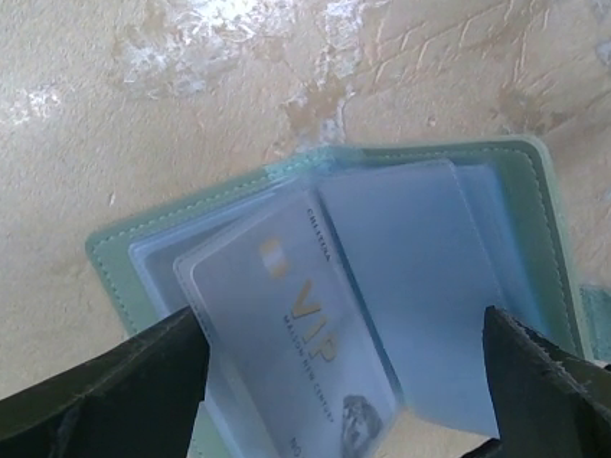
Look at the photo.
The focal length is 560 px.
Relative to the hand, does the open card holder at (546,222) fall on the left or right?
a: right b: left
a
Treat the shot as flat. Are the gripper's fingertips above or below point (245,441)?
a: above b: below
a
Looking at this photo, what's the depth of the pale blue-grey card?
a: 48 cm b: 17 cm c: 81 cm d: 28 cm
b
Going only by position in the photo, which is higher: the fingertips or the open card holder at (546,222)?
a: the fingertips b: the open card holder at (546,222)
b
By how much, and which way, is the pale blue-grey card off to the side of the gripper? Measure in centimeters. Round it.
1 cm left
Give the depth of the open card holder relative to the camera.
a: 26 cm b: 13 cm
b
